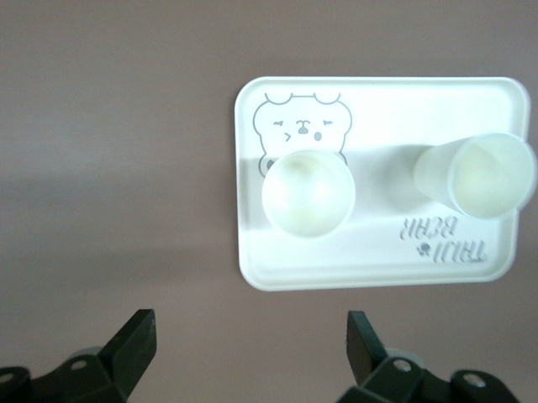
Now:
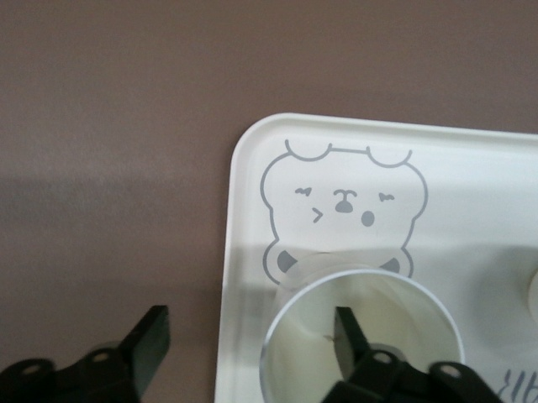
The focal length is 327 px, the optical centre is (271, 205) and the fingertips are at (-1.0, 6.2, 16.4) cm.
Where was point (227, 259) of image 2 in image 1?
[238, 167]
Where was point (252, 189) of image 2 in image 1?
[248, 124]
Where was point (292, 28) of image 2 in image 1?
[262, 21]
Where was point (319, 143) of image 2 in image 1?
[285, 93]
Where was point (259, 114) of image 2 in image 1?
[248, 78]
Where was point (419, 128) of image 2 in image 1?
[343, 78]
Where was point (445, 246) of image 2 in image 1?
[365, 148]
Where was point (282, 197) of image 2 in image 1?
[266, 128]
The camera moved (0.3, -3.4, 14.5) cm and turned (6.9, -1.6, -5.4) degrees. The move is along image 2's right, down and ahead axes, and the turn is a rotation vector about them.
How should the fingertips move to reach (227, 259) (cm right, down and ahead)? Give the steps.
In image 1: (238, 167)
Lens distortion: small
Without the rotation = (238, 167) rotated by (-6.9, 1.6, 5.4) degrees = (249, 204)
Parallax in y = 204 - 259 = -55 px
Pixels from centre = 204 - 205 = -1 px
Depth = (focal length · move down - pixels from centre · move ahead) / parallax = (327 · (-3.4) - (-1) · 14.5) / (-55) = (-1111.8 - (-14.5)) / (-55) = -1097.3 / (-55) = 20.0 cm
Right of the camera = (x - centre x) · depth / focal length = (227 - 271) · 20.0 / 327 = -2.7 cm
Down from the camera = (y - centre y) · depth / focal length = (259 - 205) · 20.0 / 327 = 3.3 cm
Offset = (right, down, depth) - fingertips = (-2.7, 3.3, 20.0) - (-1.0, 6.2, 16.4) = (-1.7, -2.9, 3.6) cm
Between the fingers? no
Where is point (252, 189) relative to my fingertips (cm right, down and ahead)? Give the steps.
In image 1: (248, 124)
Lens distortion: small
Without the rotation = (248, 124) rotated by (-6.9, 1.6, 5.4) degrees = (263, 163)
Parallax in y = 163 - 189 = -26 px
Pixels from centre = 163 - 205 = -42 px
Depth = (focal length · move down - pixels from centre · move ahead) / parallax = (327 · (-3.4) - (-42) · 14.5) / (-26) = (-1111.8 - (-609)) / (-26) = -502.8 / (-26) = 19.3 cm
Right of the camera = (x - centre x) · depth / focal length = (252 - 271) · 19.3 / 327 = -1.1 cm
Down from the camera = (y - centre y) · depth / focal length = (189 - 205) · 19.3 / 327 = -0.9 cm
Offset = (right, down, depth) - fingertips = (-1.1, -0.9, 19.3) - (-1.0, 6.2, 16.4) = (-0.1, -7.1, 2.9) cm
Between the fingers? no
